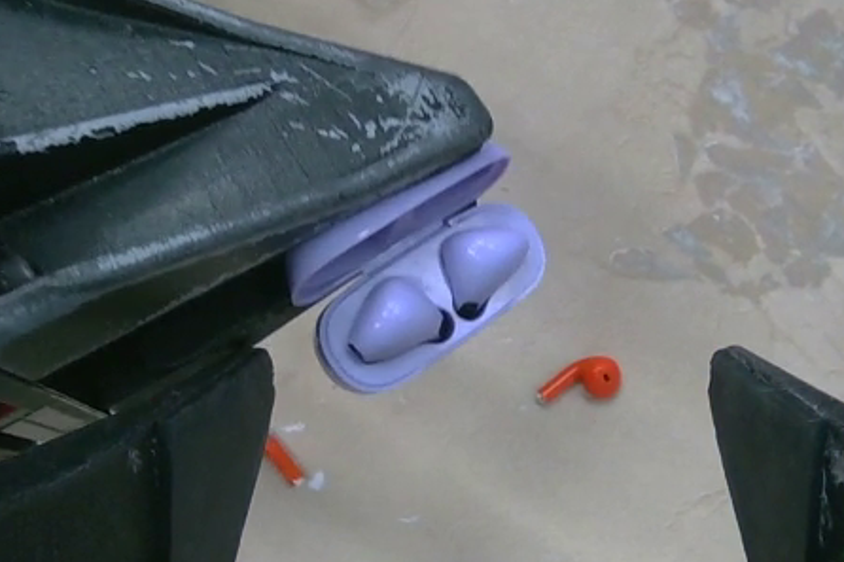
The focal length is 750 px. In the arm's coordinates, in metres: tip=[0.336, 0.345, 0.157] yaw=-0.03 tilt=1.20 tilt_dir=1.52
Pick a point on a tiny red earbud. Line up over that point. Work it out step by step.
Tiny red earbud: at (598, 371)
Going straight down, the gripper lands at: (480, 437)
Error right in the picture ≈ 0.045 m
Error up in the picture ≈ 0.023 m
Picture right, in the arm's axes = (cos(yaw), sin(yaw)) = (cos(-0.03), sin(-0.03)) = (1.000, -0.030)
Picture up, in the arm's axes = (-sin(yaw), cos(yaw)) = (0.030, 1.000)
Move = error right × picture right + error up × picture up = 0.045 × (1.000, -0.030) + 0.023 × (0.030, 1.000) = (0.046, 0.022) m
Goal = tip + move = (0.336, 0.345) + (0.046, 0.022) = (0.382, 0.367) m
Distance to move = √(0.046² + 0.022²) = 0.051 m
Lined up already (within 0.02 m)? 0.051 ≥ 0.02, so no
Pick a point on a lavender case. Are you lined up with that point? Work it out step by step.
Lavender case: at (441, 262)
Going straight down, the gripper lands at: (480, 437)
Error right in the picture ≈ -0.009 m
Error up in the picture ≈ 0.017 m
Picture right, in the arm's axes = (cos(yaw), sin(yaw)) = (cos(-0.03), sin(-0.03)) = (1.000, -0.030)
Picture up, in the arm's axes = (-sin(yaw), cos(yaw)) = (0.030, 1.000)
Move = error right × picture right + error up × picture up = -0.009 × (1.000, -0.030) + 0.017 × (0.030, 1.000) = (-0.008, 0.017) m
Goal = tip + move = (0.336, 0.345) + (-0.008, 0.017) = (0.328, 0.362) m
Distance to move = √((-0.008)² + 0.017²) = 0.019 m
Lined up (within 0.02 m)? 0.019 < 0.02, so yes
